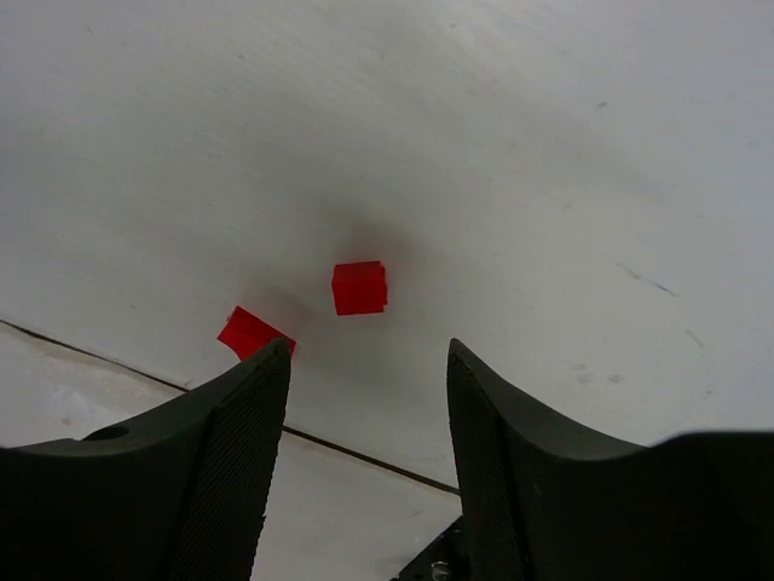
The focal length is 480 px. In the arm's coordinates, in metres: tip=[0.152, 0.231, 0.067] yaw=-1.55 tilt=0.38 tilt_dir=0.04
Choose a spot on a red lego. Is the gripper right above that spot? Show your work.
Red lego: at (358, 283)
Spot straight below the gripper: (372, 284)
Offset right in the picture ≈ -0.006 m
Offset up in the picture ≈ 0.000 m
Picture right, in the arm's axes = (cos(yaw), sin(yaw)) = (cos(-1.55), sin(-1.55)) = (0.021, -1.000)
Picture up, in the arm's axes = (-sin(yaw), cos(yaw)) = (1.000, 0.021)
Move = offset right × picture right + offset up × picture up = -0.006 × (0.021, -1.000) + 0.000 × (1.000, 0.021) = (0.000, 0.006) m
Goal = tip + move = (0.152, 0.231) + (0.000, 0.006) = (0.152, 0.237) m
Distance to move = √(0.000² + 0.006²) = 0.006 m
Lined up (within 0.02 m)? 0.006 < 0.02, so yes
